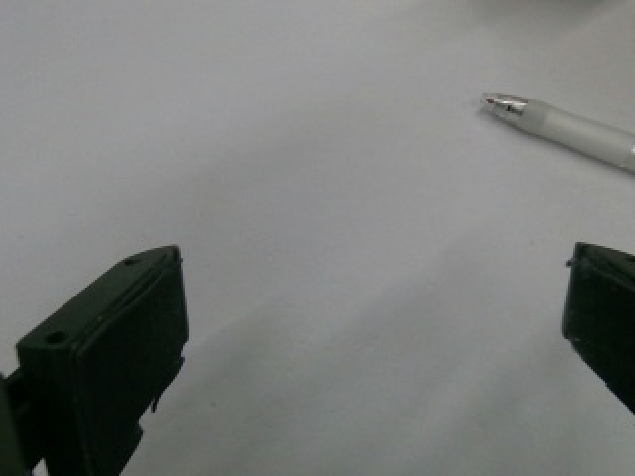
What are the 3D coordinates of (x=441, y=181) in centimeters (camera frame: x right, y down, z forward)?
(4.4, -2.0, 15.1)

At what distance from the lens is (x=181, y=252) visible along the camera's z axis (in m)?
0.135

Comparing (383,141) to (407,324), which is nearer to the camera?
(407,324)

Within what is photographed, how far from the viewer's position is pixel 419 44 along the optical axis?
188mm

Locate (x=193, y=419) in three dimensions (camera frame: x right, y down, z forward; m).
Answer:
(-0.032, 0.047, 0.113)

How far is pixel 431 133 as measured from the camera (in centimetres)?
16.2

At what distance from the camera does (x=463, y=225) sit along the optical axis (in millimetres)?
142

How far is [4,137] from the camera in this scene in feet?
0.532

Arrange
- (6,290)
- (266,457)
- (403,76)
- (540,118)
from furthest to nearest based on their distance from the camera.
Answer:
1. (403,76)
2. (540,118)
3. (6,290)
4. (266,457)

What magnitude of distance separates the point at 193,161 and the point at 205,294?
5.2 centimetres

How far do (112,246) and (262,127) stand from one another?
0.223 feet

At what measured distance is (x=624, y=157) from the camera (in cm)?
14.8

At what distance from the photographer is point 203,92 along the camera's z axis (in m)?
0.174

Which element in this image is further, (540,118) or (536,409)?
(540,118)

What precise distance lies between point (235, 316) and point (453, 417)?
0.218ft

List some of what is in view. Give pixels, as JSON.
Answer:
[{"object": "clear pen", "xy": [612, 143]}]

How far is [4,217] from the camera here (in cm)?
14.5

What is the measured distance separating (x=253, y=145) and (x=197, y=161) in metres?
0.021
